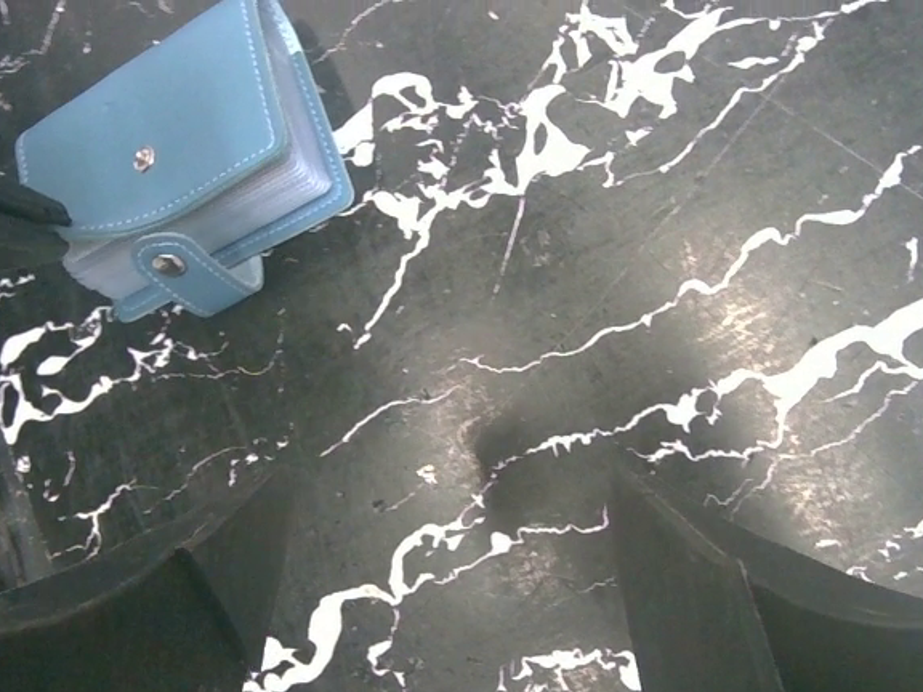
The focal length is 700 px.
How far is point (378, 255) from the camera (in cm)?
23.1
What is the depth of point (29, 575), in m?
0.282
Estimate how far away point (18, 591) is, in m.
0.081
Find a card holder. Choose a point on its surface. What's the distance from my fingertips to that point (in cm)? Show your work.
Where the fingertips would meet: at (449, 480), depth ≈ 14.9 cm
Card holder: at (185, 159), depth ≈ 21.1 cm
Ahead = object depth − fingertip depth = 21.1 − 14.9 = 6.2 cm
Right of the fingertips ≈ -8.1 cm
Down from the fingertips ≈ -9.0 cm
Distance = √(ahead² + right² + down²) = √(6.2² + (-8.1)² + (-9.0)²) = 13.6 cm
